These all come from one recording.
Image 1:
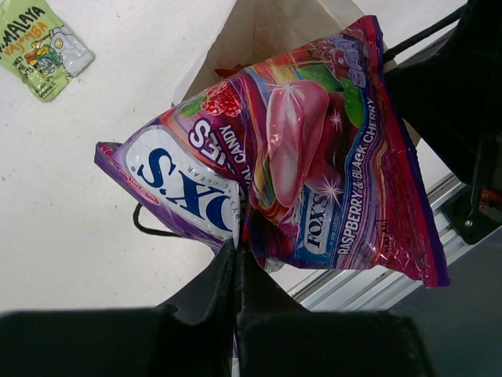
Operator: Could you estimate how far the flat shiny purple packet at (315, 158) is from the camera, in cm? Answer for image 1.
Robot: roughly 13.1 cm
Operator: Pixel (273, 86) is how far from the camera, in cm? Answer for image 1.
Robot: roughly 11.9 cm
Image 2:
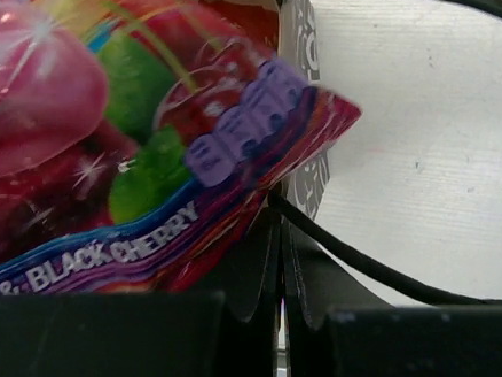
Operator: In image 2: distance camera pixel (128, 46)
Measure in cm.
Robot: roughly 9.5 cm
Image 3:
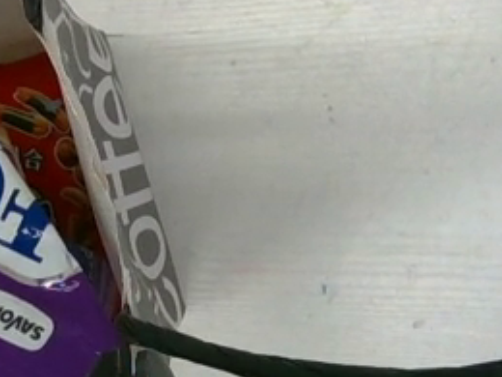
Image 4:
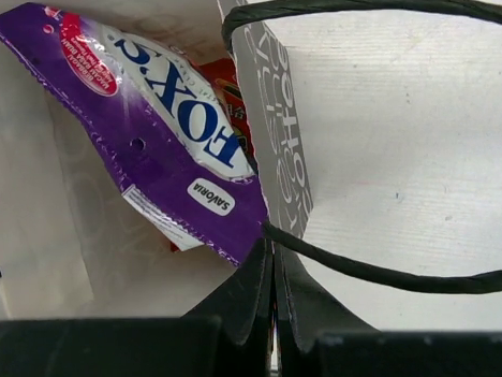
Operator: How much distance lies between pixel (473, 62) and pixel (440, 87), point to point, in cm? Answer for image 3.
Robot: roughly 1.6 cm
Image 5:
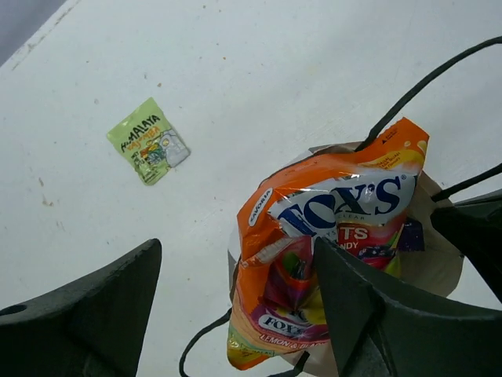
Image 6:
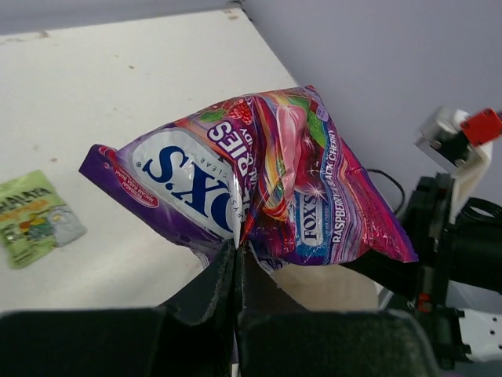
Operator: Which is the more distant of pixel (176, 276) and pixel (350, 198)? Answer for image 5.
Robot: pixel (176, 276)
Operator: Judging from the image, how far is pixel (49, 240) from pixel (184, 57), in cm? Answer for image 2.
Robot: roughly 5.1 cm
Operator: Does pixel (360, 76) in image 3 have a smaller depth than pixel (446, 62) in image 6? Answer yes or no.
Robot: yes
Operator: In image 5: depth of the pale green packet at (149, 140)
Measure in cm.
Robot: roughly 43.6 cm
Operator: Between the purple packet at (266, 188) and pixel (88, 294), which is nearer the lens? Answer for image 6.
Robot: the purple packet at (266, 188)
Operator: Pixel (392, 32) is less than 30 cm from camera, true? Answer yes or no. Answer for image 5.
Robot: no
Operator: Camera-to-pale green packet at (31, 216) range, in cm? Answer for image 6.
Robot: roughly 36.9 cm
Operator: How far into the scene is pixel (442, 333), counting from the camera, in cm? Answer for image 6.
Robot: roughly 44.6 cm
